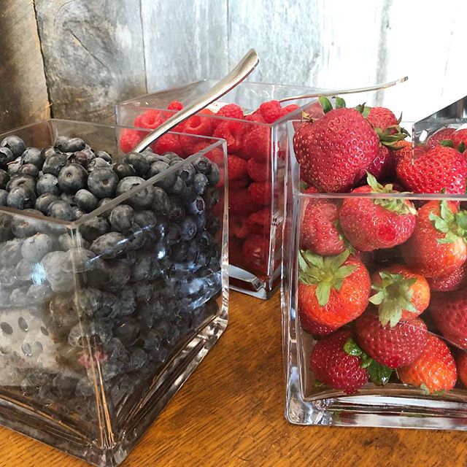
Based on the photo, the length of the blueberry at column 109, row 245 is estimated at 18 mm.
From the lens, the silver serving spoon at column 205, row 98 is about 470 mm away.
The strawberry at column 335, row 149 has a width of 44 mm.
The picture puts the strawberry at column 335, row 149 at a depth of 384 mm.
